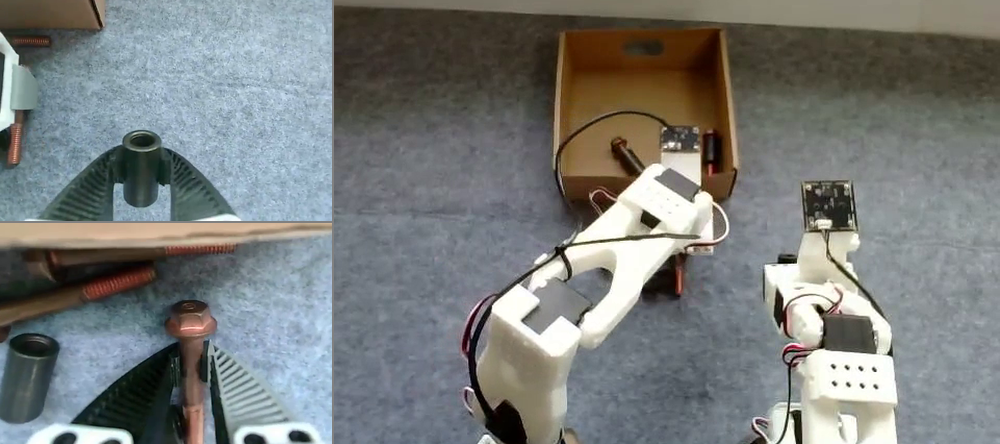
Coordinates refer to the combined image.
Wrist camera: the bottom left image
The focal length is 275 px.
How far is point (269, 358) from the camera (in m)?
0.150
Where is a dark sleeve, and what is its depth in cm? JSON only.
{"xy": [27, 370], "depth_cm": 12.1}
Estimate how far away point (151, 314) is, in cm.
13.7
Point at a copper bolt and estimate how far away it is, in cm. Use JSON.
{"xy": [189, 321], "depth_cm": 11.1}
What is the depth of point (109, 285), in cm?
11.8
